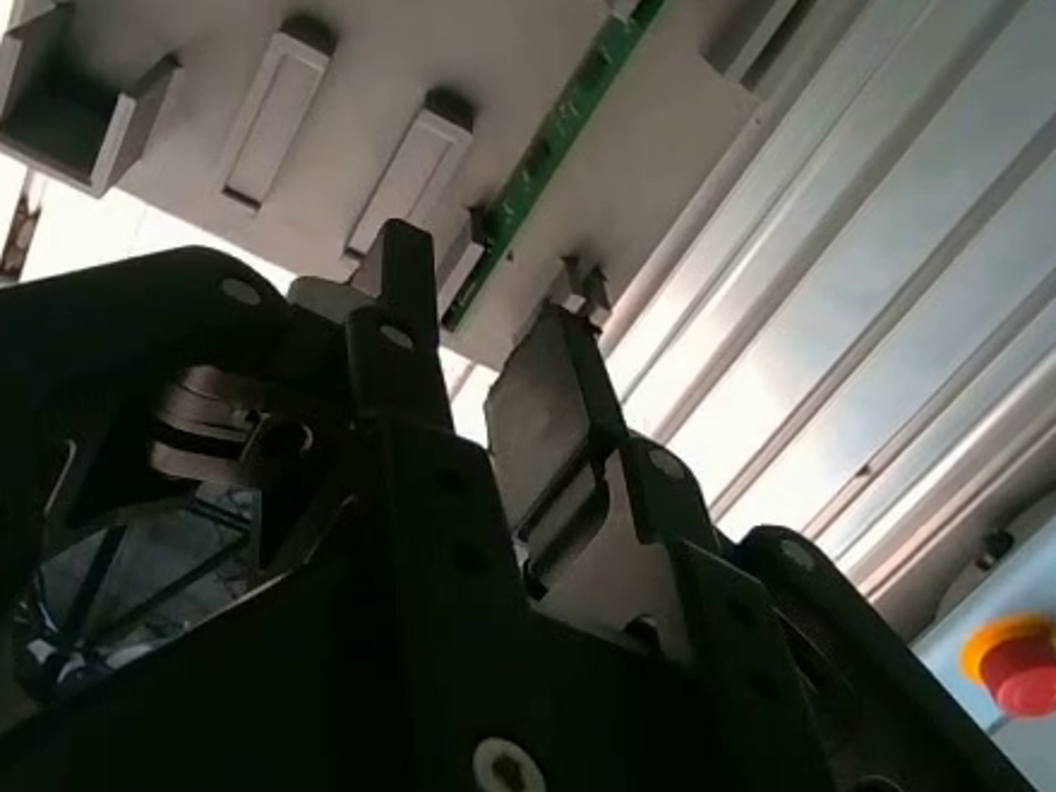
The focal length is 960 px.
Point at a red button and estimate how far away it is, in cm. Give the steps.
Pixel: (1030, 682)
Edge pixels: (1007, 641), (1052, 712)
Size in pixels = √((1052 − 1007)² + (712 − 641)²) = 84 px
Actual size ≈ 2.8 cm
Depth = focal length × actual size ÷ size in pixels = 960 × 2.8 ÷ 84 = 32.0 cm
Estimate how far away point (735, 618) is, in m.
0.09
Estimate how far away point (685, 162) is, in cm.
29.5
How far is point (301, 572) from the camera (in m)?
0.09
